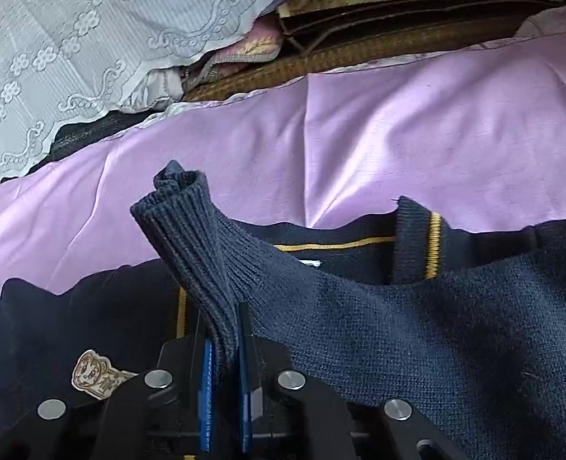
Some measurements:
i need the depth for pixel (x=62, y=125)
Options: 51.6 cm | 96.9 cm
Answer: 51.6 cm
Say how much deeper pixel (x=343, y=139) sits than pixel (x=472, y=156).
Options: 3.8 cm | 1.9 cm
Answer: 3.8 cm
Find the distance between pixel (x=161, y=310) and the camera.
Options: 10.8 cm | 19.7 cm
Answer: 19.7 cm
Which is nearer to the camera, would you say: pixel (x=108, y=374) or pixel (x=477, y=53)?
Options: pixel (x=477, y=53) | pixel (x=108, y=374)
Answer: pixel (x=108, y=374)
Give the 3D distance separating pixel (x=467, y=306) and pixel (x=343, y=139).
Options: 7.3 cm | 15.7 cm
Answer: 15.7 cm
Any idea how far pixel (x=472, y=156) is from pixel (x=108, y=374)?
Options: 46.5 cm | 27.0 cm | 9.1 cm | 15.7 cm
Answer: 27.0 cm
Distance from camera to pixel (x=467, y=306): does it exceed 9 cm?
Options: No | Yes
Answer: Yes
